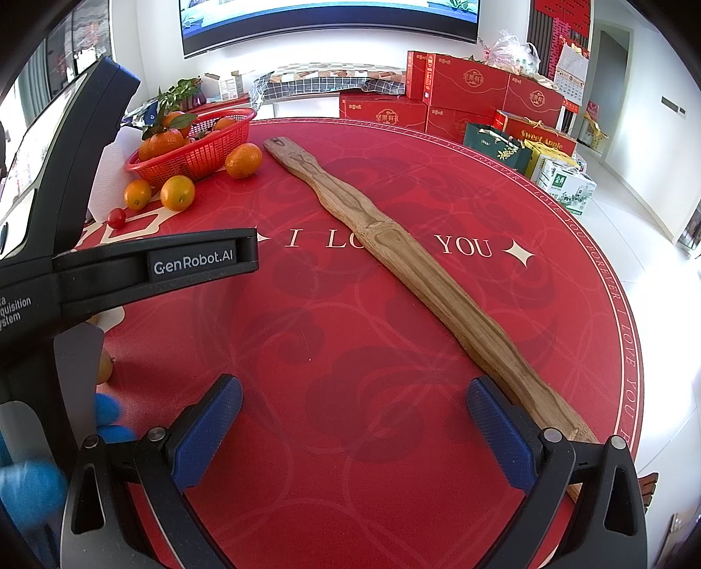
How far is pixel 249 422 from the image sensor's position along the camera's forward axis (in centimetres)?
10.3

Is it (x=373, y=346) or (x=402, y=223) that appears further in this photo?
(x=402, y=223)

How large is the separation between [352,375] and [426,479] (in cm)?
5.7

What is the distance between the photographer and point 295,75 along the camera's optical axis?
103.6 centimetres

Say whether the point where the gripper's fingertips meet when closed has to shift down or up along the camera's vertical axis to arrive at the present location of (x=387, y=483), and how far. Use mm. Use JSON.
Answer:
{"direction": "down", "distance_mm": 37}

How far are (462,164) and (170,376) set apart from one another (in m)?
0.322

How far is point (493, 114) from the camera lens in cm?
99.5

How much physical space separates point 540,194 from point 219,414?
34.0cm

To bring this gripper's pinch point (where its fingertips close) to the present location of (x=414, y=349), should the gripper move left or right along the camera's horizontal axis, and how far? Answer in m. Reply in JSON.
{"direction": "right", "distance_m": 0.028}

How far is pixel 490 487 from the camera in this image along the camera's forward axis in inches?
3.27

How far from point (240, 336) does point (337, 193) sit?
0.125 metres

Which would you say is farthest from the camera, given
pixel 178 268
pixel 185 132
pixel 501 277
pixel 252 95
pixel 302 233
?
pixel 252 95

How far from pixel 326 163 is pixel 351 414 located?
232mm

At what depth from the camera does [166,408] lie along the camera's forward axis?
0.338ft

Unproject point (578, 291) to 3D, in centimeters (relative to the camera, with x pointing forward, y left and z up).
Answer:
(14.8, -16.6, 0.6)

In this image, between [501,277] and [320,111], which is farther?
[320,111]

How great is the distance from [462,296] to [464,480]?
91 mm

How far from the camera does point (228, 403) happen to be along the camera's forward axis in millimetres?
95

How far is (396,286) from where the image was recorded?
14.9 cm

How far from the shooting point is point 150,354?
0.394 ft

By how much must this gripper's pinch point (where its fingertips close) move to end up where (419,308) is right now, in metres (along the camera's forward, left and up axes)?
(0.010, -0.034, 0.032)

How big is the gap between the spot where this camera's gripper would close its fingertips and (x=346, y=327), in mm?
23

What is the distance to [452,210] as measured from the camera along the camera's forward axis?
7.75 inches

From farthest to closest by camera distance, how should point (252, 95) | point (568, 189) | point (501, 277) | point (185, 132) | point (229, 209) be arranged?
point (252, 95)
point (568, 189)
point (185, 132)
point (229, 209)
point (501, 277)

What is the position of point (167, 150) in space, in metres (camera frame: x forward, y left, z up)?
(0.204, 0.197, 0.157)

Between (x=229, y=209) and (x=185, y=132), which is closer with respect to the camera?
(x=229, y=209)

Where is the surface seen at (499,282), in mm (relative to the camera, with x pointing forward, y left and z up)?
(151, -91, 10)
